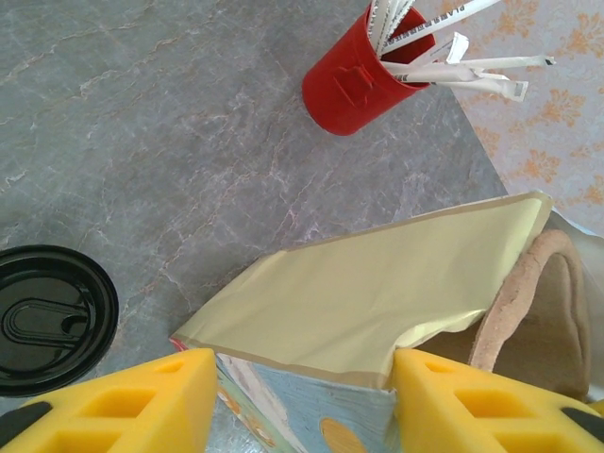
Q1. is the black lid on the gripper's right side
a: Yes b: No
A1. b

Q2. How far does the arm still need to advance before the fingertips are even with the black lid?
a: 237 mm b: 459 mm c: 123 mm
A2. c

